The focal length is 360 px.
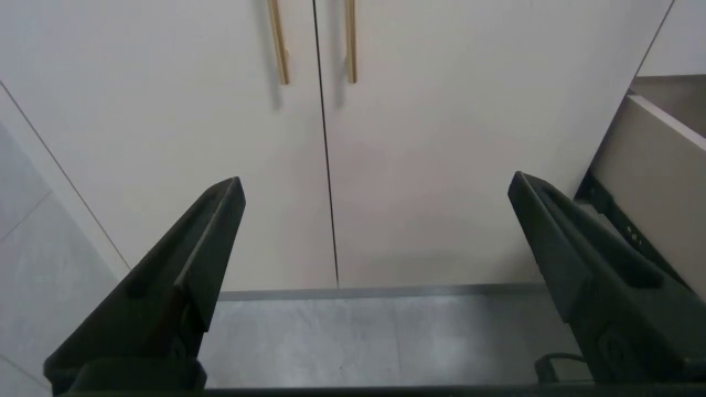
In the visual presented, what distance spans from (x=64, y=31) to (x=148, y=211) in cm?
28.5

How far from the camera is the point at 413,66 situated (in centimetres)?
44.7

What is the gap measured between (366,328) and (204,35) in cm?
67.6

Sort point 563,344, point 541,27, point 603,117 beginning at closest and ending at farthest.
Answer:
point 541,27, point 603,117, point 563,344

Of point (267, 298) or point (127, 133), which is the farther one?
point (267, 298)

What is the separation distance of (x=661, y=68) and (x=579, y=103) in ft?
0.329

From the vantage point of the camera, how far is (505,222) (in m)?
0.650

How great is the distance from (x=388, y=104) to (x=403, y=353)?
565mm

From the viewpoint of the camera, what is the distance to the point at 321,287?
30.58 inches

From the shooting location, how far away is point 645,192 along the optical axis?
48.8cm

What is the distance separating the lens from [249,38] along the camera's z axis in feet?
1.368

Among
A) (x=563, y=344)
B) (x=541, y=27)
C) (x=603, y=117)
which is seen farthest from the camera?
(x=563, y=344)

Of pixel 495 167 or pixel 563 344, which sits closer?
pixel 495 167

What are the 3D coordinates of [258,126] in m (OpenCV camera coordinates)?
(-0.128, -0.106, 0.499)

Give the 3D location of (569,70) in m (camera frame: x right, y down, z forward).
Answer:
(0.282, -0.170, 0.457)

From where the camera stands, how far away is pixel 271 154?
532 mm

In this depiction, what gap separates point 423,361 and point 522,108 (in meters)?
0.561

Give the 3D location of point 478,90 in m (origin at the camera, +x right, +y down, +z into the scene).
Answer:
(0.168, -0.147, 0.472)

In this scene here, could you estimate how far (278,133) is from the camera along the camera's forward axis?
50.8 cm

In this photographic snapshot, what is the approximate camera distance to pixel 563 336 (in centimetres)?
80.1

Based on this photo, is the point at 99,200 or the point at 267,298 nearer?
the point at 99,200

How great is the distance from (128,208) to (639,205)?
78.3 centimetres

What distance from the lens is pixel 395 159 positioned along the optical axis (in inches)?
21.49
